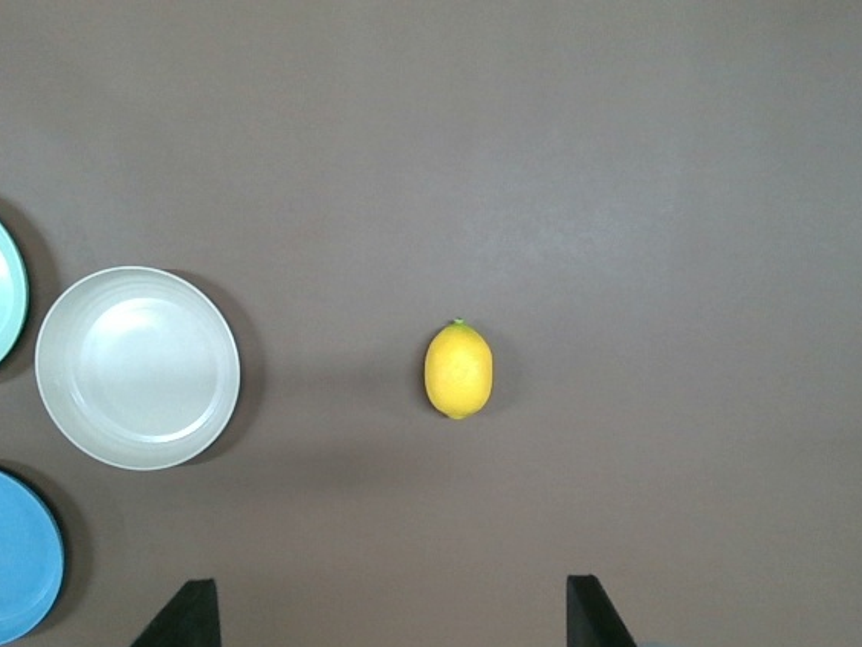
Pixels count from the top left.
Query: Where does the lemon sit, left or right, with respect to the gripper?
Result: Right.
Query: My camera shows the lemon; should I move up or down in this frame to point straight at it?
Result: Up.
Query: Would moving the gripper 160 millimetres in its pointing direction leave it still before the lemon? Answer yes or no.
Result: Yes.
